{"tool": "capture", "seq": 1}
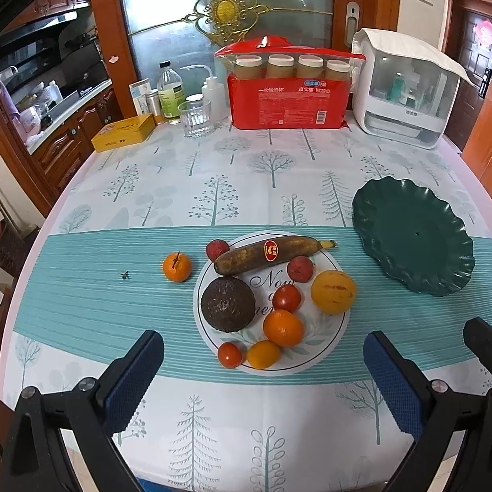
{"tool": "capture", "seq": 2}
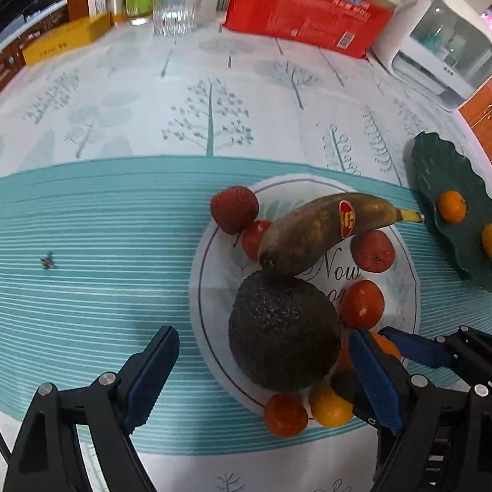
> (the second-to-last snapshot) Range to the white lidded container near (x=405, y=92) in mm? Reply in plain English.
It's 404 millimeters away.
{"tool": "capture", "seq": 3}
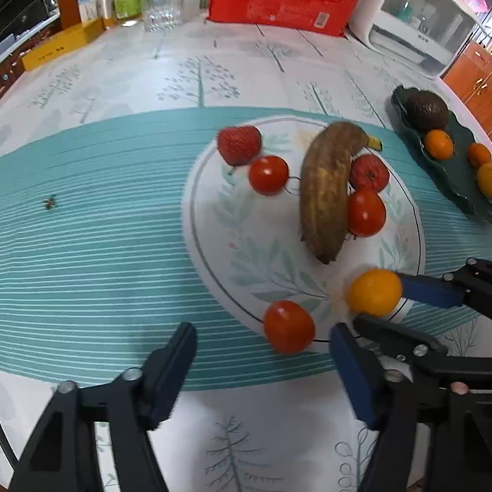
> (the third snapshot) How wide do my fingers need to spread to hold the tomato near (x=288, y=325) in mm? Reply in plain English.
Looks like 26 millimeters.
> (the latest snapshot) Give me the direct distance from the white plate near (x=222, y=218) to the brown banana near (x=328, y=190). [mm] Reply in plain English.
They're about 70 millimeters apart.
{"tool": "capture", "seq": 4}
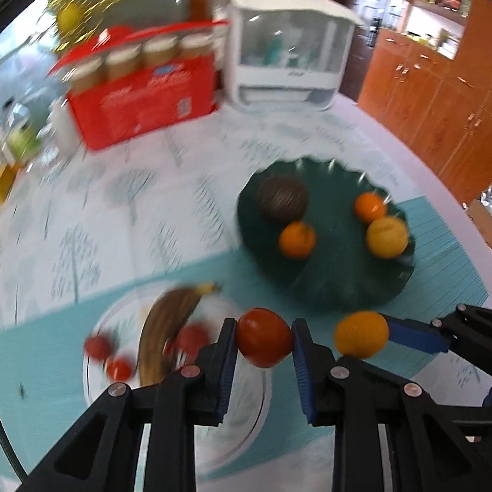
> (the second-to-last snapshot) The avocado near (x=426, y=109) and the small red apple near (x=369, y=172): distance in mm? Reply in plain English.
roughly 168 millimeters
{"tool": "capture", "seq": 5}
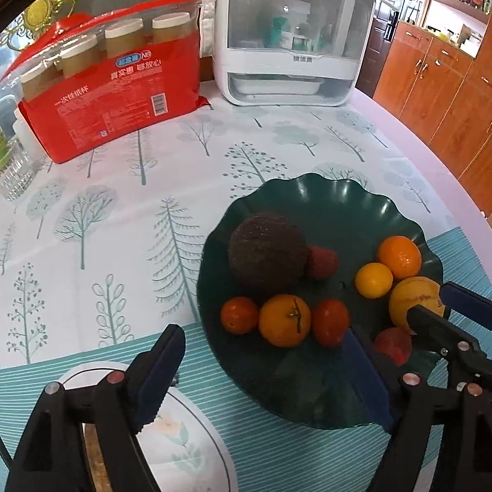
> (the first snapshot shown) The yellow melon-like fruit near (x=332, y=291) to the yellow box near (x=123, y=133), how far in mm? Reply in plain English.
Just about 653 millimeters.
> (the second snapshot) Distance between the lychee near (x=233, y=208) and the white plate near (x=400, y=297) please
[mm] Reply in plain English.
About 162 millimeters.
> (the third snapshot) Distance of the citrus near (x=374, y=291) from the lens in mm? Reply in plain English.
It's about 132 millimeters away.
